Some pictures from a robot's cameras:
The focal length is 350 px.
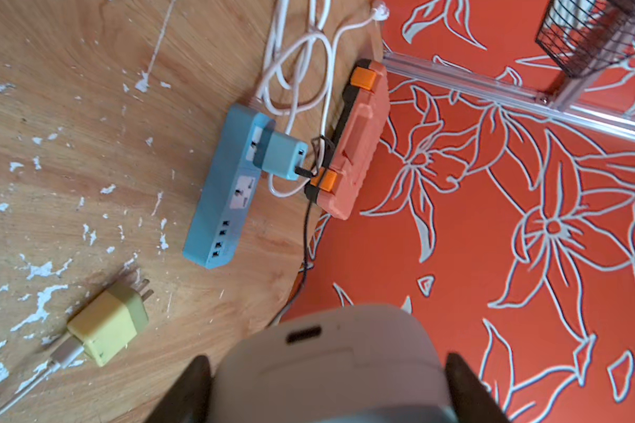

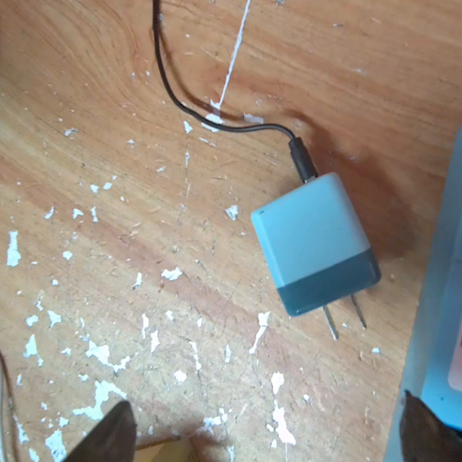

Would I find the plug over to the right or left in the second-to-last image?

left

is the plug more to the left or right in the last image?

right

